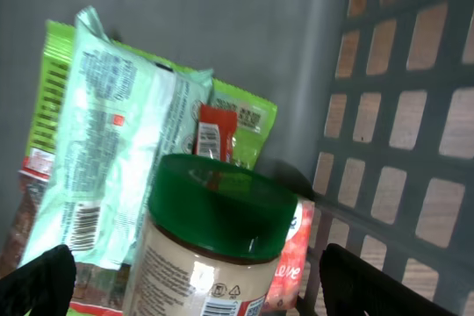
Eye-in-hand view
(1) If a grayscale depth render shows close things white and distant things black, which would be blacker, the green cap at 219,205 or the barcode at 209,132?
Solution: the barcode
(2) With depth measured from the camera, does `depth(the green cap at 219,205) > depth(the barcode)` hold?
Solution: no
